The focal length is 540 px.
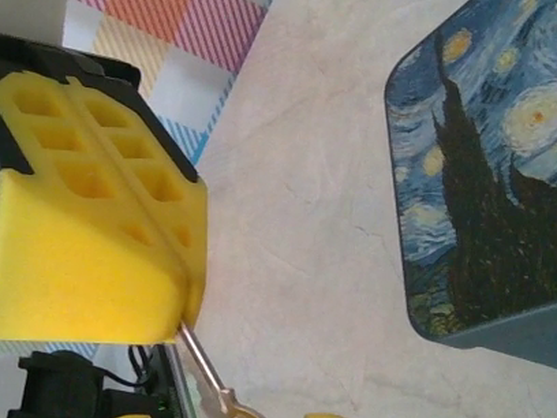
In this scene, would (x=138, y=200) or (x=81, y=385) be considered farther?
(x=81, y=385)

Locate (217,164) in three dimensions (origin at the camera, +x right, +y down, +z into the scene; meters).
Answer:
(-0.069, -0.050, 0.606)

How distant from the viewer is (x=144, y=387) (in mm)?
571

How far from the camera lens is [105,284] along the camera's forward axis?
0.093 metres

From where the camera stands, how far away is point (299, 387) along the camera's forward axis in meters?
0.355

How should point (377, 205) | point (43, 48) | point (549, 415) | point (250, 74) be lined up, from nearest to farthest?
point (43, 48), point (549, 415), point (377, 205), point (250, 74)

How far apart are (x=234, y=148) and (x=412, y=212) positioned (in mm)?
390

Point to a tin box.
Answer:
(524, 170)

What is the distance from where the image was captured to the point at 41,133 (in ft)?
0.335

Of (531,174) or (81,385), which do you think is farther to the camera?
(81,385)

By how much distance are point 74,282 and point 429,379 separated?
8.78 inches

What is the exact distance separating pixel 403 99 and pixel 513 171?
0.071m

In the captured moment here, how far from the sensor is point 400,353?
29.2 centimetres

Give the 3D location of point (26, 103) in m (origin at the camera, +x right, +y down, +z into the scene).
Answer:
(-0.053, -0.022, 0.108)

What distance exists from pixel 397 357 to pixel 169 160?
8.34 inches

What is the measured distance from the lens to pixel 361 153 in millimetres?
383

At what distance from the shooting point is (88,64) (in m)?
0.136

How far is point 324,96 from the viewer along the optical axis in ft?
1.483
